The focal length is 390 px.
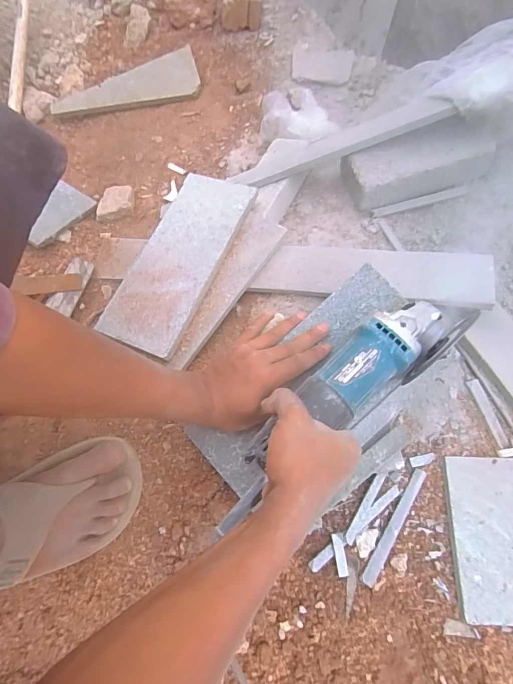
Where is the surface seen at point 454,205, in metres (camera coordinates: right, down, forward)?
(0.314, -0.217, 0.614)

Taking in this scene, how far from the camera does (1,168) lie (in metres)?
0.312

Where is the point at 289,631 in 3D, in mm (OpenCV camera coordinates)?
(36, 320, 430)

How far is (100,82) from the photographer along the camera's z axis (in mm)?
796

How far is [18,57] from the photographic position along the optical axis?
0.801 metres

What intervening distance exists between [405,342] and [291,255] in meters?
0.259

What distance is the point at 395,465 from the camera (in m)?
0.468

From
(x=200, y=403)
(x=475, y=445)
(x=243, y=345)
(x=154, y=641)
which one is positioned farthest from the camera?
(x=475, y=445)

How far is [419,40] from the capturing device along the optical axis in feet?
4.212

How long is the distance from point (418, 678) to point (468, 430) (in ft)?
0.935

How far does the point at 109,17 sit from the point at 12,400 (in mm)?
976

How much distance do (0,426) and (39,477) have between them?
0.552 feet

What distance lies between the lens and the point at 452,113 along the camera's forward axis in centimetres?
55.5

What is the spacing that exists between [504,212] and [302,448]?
53.6 centimetres

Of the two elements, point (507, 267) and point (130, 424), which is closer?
point (130, 424)

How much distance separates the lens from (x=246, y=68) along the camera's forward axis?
2.660 ft

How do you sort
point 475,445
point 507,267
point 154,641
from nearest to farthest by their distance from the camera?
point 154,641 < point 475,445 < point 507,267

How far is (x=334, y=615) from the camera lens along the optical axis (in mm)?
435

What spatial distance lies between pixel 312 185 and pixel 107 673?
0.676m

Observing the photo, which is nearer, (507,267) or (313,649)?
(313,649)

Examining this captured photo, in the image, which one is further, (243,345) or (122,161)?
(122,161)

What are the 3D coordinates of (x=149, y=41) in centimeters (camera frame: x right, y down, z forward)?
(-23.0, -64.2, 82.9)

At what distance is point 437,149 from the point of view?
0.583m
